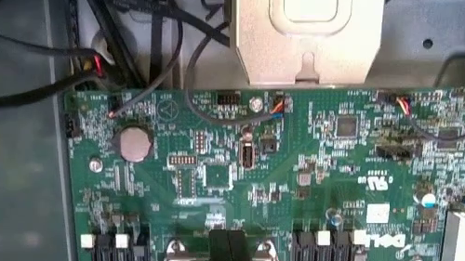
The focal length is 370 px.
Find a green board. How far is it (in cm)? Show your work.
Position in the image: (341, 165)
Edge pixels: (71, 175), (447, 210)
Span in pixels = sqrt((447 - 71)^2 + (210 - 175)^2) = 378 px
Actual span: about 22.5 cm
Depth = focal length * actual span / span in pixels = 370 * 22.5 / 378 = 22.0 cm
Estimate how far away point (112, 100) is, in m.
0.209
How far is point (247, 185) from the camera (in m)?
0.217
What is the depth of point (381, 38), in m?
0.209
